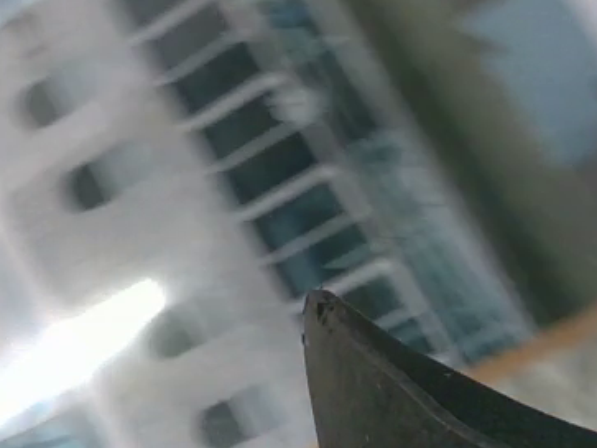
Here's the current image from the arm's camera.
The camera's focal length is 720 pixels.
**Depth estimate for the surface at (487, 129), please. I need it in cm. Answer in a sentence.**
I'd estimate 24.1 centimetres.

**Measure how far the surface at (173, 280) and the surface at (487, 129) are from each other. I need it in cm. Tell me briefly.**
Somewhere around 11.5 centimetres.

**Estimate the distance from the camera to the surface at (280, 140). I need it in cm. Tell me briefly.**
Somewhere near 24.4 centimetres.

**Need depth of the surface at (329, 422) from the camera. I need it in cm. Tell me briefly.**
Depth: 12.7 centimetres.

